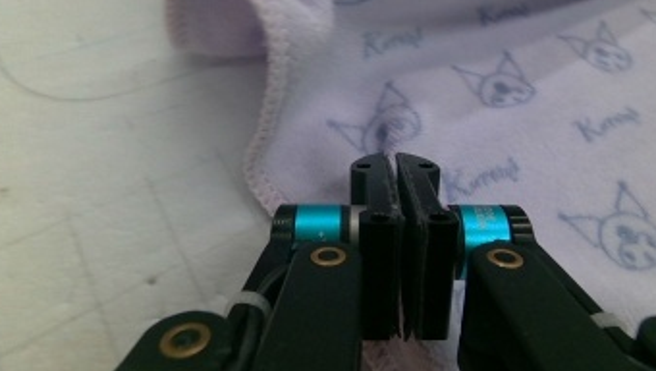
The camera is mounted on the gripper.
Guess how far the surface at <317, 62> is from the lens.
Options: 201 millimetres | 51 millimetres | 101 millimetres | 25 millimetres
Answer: 101 millimetres
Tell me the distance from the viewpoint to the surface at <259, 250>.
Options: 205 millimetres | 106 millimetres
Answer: 106 millimetres
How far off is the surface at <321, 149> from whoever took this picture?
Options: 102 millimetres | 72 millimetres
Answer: 102 millimetres
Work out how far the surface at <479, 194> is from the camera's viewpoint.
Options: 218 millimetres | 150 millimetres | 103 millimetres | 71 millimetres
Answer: 103 millimetres
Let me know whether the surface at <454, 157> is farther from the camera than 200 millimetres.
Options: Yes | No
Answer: No
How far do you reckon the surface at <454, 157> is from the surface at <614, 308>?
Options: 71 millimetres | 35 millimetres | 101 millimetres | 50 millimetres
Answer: 50 millimetres
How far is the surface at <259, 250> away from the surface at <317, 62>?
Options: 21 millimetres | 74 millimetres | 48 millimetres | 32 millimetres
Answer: 48 millimetres
